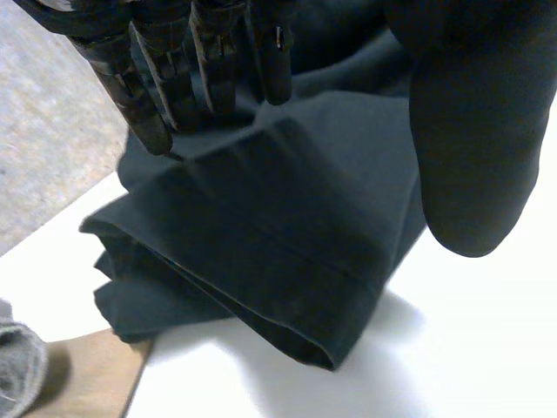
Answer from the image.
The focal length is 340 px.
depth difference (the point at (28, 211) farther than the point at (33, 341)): 352 mm
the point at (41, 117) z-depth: 535 mm
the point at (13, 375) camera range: 191 mm
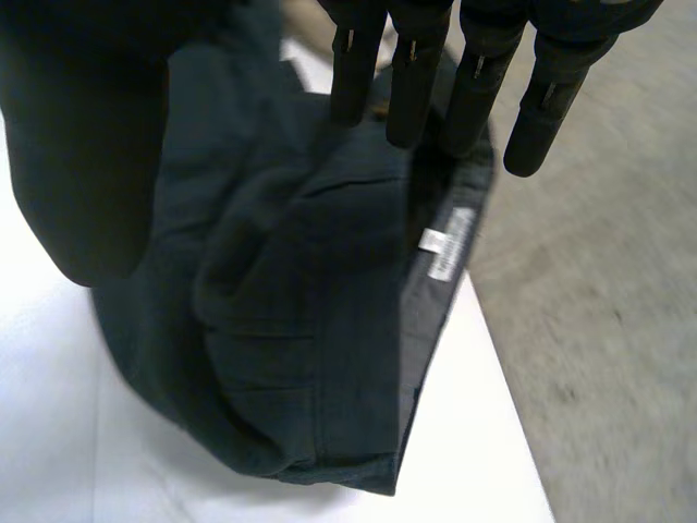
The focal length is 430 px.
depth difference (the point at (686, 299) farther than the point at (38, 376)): 194 mm
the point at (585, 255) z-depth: 577 mm
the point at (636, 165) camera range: 556 mm
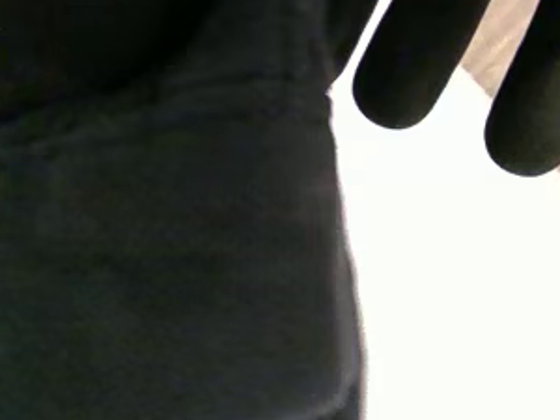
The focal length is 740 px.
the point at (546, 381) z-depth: 471 mm
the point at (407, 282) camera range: 462 mm
